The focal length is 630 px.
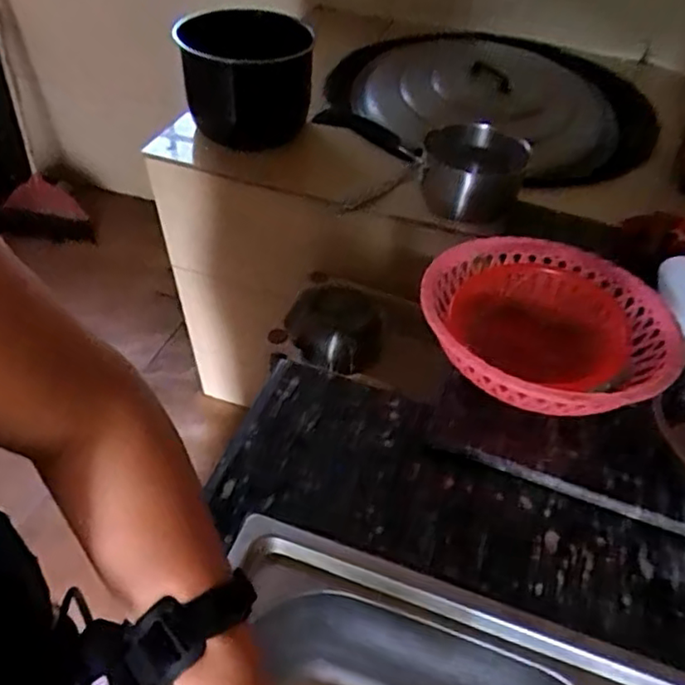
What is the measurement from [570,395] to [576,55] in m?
1.01

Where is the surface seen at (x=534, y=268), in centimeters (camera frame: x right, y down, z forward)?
(21.8, -8.4, 71.2)

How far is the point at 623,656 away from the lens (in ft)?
1.61

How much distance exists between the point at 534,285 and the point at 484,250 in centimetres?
7.1

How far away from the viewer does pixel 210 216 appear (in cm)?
114.8

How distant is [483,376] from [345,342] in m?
0.43

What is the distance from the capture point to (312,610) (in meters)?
0.55

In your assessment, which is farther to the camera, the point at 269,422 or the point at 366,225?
the point at 366,225

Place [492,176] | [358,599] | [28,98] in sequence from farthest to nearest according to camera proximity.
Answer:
[28,98]
[492,176]
[358,599]

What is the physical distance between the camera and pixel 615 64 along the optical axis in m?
1.37

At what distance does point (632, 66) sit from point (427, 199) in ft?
2.73

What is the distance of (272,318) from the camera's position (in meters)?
1.24

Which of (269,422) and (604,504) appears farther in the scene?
(269,422)

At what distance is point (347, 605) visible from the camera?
53.9 centimetres

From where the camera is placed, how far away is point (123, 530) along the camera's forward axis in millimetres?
341

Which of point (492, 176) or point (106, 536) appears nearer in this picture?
point (106, 536)

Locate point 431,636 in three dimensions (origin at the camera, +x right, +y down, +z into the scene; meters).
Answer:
(0.074, 0.245, 0.524)

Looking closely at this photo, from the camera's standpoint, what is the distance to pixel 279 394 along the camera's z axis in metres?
0.68

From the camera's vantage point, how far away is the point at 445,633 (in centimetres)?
51.7

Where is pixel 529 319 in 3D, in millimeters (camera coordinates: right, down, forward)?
(212, -26, 711)

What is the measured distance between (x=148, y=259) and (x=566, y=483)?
67.86 inches

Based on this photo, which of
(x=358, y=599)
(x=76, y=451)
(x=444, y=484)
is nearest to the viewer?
(x=76, y=451)

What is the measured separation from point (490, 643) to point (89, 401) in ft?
1.24
